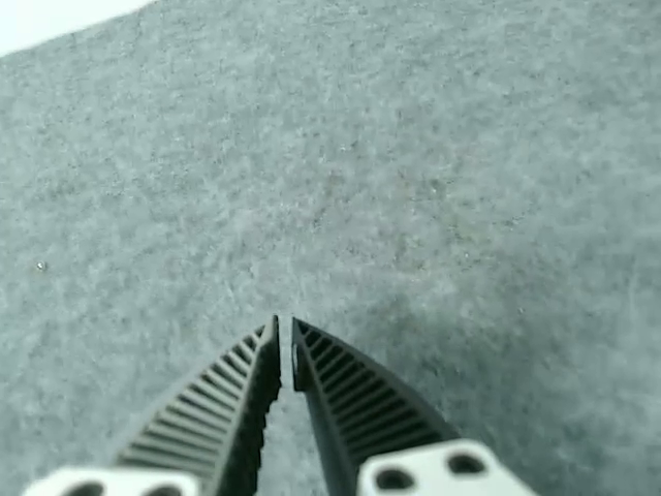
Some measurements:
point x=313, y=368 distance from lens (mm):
104
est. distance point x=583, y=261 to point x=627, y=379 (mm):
48
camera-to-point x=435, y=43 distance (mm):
277
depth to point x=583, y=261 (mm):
188
